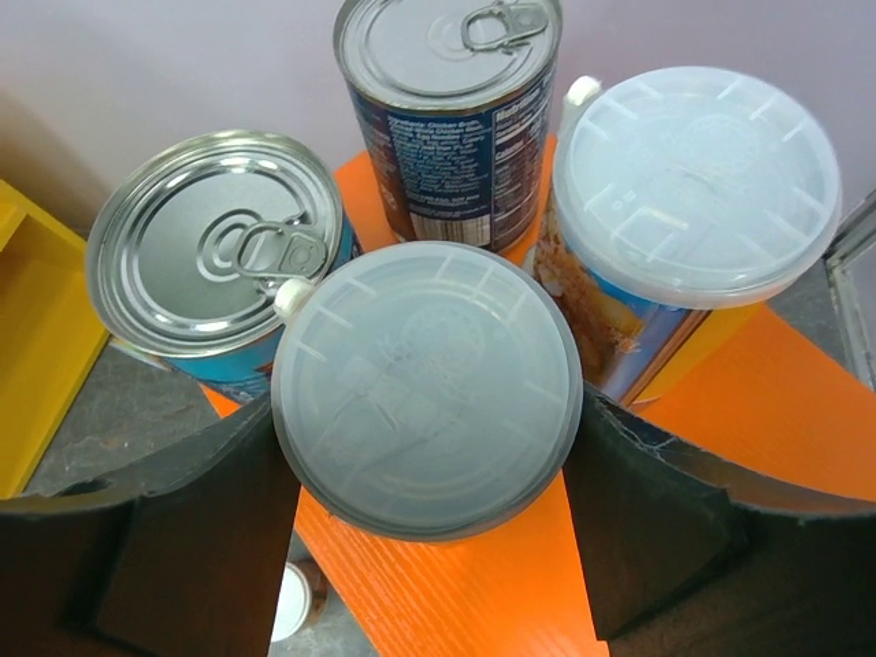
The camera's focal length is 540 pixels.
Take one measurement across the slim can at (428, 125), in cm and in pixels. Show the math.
Real size ≈ 7.6 cm
Opposite edges: (360, 125), (548, 125)
Size in the image = 548 − 360 = 188 px
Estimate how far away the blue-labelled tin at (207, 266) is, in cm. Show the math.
Real size ≈ 8.6 cm
Opposite edges: (148, 354), (292, 140)
Size in the image = √((292 − 148)² + (354 − 140)²) = 258 px
Depth = focal length × real size / size in the image = 540 × 8.6 / 258 = 18.0 cm
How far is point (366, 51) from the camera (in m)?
0.198
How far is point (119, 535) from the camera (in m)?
0.060
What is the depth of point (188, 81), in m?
0.467
